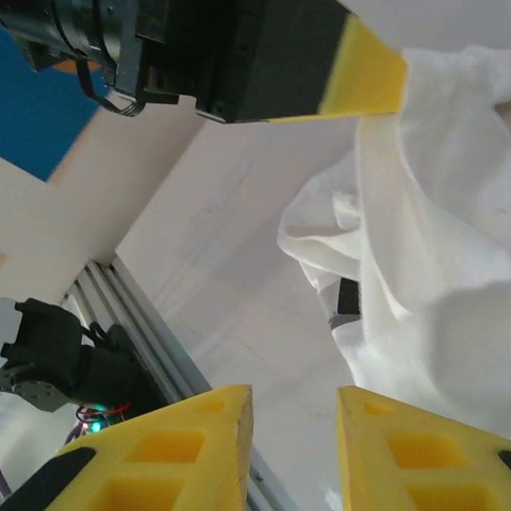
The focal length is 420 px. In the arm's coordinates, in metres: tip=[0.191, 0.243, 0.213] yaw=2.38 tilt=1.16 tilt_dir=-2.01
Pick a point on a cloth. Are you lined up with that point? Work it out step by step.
Cloth: at (485, 250)
Where the gripper would land if it went straight down: (507, 481)
Error right in the image: about 0.040 m, after correcting for the viewing angle (in raw pixels, the point is left of the landing spot)
Error up in the image: about 0.061 m
Image right, in the arm's axes = (cos(yaw), sin(yaw)) = (cos(2.38), sin(2.38)) = (-0.724, 0.690)
Image up, in the arm's axes = (-sin(yaw), cos(yaw)) = (-0.690, -0.724)
Move = error right * image right + error up * image up = 0.040 * (-0.724, 0.690) + 0.061 * (-0.690, -0.724) = (-0.071, -0.017) m
Goal = tip + move = (0.191, 0.243) + (-0.071, -0.017) = (0.120, 0.226) m
Length of the move = sqrt((-0.071)^2 + (-0.017)^2) = 0.073 m
Lined up (within 0.02 m)? 0.073 >= 0.02, so no
